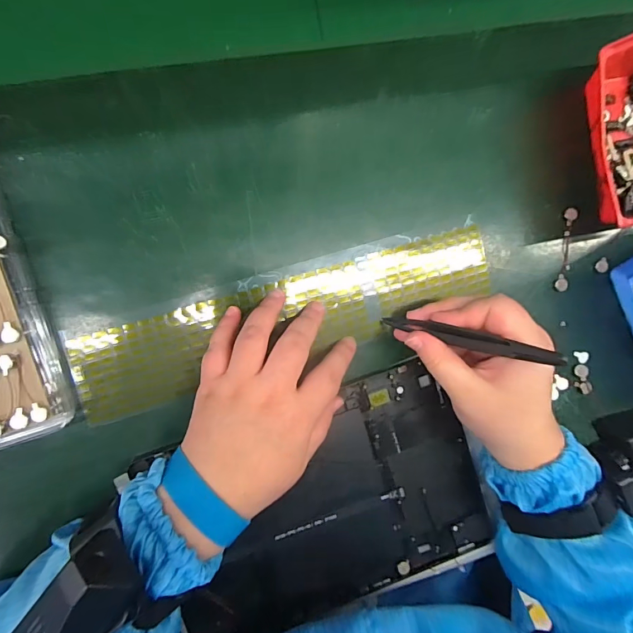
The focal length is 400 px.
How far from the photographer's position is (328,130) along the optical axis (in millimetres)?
285

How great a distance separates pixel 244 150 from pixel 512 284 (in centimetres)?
22.5

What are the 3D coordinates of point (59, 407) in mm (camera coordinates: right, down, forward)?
(-164, 58, 241)

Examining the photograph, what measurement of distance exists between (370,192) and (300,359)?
0.14 metres

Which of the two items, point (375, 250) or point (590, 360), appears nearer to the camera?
point (375, 250)

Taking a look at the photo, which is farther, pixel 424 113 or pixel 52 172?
pixel 424 113

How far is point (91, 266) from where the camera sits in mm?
259

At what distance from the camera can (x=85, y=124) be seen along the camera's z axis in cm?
25.2

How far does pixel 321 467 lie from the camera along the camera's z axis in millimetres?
296

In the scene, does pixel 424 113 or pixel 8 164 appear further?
pixel 424 113

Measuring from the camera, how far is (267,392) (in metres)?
0.24

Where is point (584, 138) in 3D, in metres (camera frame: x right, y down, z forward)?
(0.200, -0.134, 0.322)

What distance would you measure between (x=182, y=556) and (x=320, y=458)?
0.12 meters

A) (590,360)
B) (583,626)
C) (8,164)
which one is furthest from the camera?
(590,360)

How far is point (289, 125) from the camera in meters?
0.28

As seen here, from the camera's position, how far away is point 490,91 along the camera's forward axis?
308 millimetres

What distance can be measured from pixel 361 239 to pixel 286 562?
245mm

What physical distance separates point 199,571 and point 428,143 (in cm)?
31.6

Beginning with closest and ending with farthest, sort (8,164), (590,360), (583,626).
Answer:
(8,164) → (583,626) → (590,360)

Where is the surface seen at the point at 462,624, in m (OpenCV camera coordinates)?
(0.096, 0.206, 0.275)

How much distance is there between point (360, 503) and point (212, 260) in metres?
0.21

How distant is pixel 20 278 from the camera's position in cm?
24.4

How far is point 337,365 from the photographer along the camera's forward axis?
0.27m
